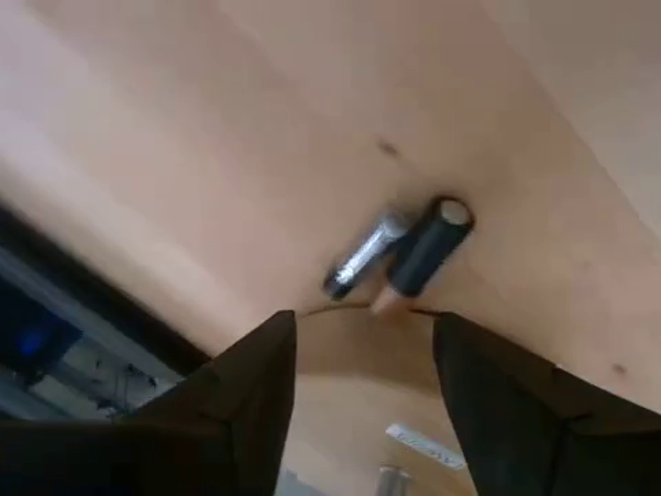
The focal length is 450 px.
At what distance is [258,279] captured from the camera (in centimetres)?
18.8

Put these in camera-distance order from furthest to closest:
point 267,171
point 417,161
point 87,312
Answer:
point 87,312
point 267,171
point 417,161

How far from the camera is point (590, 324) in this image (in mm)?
145

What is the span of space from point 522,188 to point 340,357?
0.273 feet

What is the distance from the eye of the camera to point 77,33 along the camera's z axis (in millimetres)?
135

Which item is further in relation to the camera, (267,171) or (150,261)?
(150,261)

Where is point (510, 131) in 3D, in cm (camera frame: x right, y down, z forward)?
(4.5, -2.9, 11.1)

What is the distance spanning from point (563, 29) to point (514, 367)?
0.07 meters

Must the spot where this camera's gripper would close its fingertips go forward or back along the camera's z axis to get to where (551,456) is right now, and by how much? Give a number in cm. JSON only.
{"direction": "back", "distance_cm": 4.9}

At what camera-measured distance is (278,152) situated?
140 millimetres

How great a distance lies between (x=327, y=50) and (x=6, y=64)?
118 millimetres

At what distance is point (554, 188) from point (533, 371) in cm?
6.3

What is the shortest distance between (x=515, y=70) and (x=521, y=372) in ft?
0.23

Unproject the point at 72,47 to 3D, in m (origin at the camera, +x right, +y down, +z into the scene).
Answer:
(-0.080, -0.062, 0.139)

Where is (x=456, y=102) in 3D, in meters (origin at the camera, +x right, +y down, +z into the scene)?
(0.031, -0.036, 0.111)

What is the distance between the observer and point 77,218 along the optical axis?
202 mm

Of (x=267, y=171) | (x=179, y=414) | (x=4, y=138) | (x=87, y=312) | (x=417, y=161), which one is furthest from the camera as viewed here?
(x=87, y=312)

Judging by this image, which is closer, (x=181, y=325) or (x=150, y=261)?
(x=150, y=261)

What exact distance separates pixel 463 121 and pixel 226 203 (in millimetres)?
89

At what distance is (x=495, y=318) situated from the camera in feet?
0.52

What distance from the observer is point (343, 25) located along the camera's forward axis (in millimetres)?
107

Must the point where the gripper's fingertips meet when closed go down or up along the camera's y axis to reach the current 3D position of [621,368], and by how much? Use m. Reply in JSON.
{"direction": "down", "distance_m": 0.022}

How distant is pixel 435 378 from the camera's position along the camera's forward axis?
145 millimetres

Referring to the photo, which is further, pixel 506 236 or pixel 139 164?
pixel 139 164

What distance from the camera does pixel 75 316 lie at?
231mm

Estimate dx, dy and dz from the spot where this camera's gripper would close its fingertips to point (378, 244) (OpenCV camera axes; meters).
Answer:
(0.004, -0.021, 0.032)

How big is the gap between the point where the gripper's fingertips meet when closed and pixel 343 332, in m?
0.06
